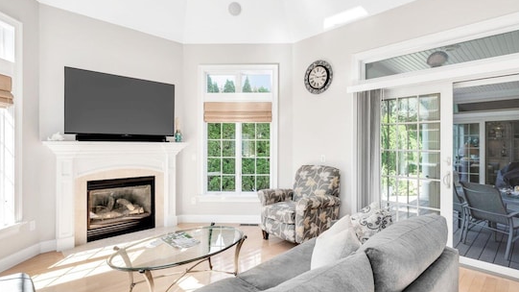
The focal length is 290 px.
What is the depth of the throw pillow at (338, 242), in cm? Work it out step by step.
Opposite edges: (310, 267), (361, 242)
True size ≈ 29.7 cm
Size in the image = √((361 - 310)² + (267 - 242)²) = 57 px
Depth = focal length · true size / size in the image = 290 · 29.7 / 57 = 151.1 cm
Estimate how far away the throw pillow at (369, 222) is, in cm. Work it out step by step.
Opposite edges: (354, 231), (389, 208)
True size ≈ 29.1 cm
Size in the image = √((389 - 354)² + (231 - 208)²) = 42 px
Depth = focal length · true size / size in the image = 290 · 29.1 / 42 = 200.9 cm
